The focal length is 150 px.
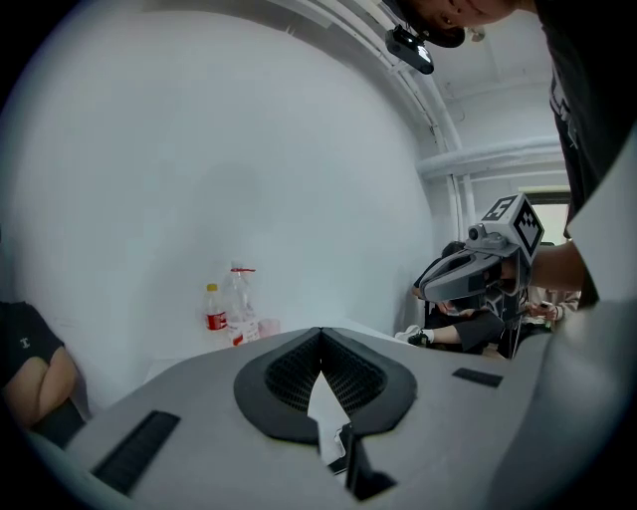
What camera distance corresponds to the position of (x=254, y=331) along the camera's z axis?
37.9 centimetres

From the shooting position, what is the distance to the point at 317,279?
0.611m

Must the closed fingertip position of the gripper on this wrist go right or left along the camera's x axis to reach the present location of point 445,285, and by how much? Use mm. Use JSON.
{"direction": "right", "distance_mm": 134}

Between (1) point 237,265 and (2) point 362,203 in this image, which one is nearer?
(1) point 237,265

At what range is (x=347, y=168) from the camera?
27.89 inches

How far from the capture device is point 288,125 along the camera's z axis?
0.505m

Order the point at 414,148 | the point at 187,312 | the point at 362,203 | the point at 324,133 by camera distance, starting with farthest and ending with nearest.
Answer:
1. the point at 414,148
2. the point at 362,203
3. the point at 324,133
4. the point at 187,312

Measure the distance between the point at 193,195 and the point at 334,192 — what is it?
0.548 m

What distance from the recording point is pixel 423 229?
4.674 feet

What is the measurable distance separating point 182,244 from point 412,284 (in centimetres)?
158.3

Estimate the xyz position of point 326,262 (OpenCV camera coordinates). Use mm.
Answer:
(32, 35, 639)

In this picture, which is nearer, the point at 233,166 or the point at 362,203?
the point at 233,166

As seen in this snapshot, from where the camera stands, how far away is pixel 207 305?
13.94 inches

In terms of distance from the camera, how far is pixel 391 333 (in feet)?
3.470

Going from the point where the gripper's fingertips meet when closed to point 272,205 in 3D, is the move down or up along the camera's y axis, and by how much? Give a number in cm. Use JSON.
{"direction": "up", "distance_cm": 22.1}

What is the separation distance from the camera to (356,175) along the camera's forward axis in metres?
0.750

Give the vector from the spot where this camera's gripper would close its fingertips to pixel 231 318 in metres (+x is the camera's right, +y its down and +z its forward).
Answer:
(-0.259, 0.129, 0.264)

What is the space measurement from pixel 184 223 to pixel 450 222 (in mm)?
2188

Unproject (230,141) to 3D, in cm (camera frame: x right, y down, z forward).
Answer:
(-29.7, -37.6, 38.9)

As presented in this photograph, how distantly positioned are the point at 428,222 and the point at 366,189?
127.5 cm

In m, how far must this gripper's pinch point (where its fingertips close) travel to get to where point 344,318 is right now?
0.675

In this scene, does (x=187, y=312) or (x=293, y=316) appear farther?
(x=293, y=316)

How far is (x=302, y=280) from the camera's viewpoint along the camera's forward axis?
56.9cm

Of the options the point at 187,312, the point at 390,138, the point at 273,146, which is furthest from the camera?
the point at 390,138

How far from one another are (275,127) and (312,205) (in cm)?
35.2

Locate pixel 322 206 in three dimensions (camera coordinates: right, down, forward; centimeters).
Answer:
(1.5, -20.2, 61.9)

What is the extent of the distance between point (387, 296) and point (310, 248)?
711 millimetres
